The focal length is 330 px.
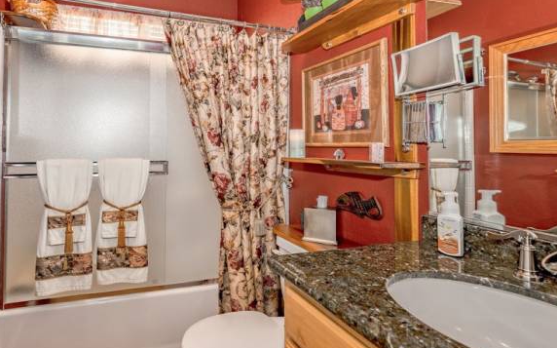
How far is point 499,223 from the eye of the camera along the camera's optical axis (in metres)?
1.01

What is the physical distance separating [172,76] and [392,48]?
1203 mm

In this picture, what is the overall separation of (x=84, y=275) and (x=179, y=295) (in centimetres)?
54

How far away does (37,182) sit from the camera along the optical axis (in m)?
1.61

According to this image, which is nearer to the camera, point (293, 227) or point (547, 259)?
point (547, 259)

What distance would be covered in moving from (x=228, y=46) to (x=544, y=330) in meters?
1.69

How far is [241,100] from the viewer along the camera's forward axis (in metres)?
1.87

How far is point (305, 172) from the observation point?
195 cm

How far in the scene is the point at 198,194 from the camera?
1989 mm

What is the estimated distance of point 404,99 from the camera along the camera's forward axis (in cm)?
129

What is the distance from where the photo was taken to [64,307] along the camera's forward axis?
1654 millimetres

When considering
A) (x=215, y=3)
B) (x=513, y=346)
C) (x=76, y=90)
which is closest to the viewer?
(x=513, y=346)

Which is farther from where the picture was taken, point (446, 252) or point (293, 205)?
point (293, 205)

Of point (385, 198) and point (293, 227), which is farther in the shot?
point (293, 227)

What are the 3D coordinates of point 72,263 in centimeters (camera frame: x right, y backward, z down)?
(-106, -161, 46)

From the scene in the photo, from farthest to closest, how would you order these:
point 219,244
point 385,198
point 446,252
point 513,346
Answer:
point 219,244
point 385,198
point 446,252
point 513,346

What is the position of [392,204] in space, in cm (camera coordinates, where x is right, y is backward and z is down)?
(43, -137, 11)

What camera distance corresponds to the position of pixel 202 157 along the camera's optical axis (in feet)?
6.41

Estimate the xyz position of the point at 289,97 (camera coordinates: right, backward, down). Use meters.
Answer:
(0.06, -2.08, -0.47)

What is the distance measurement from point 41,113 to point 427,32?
181 centimetres

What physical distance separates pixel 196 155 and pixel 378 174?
1056 mm

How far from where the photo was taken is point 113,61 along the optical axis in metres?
1.76

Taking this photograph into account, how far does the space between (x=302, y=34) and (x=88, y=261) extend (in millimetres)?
1551
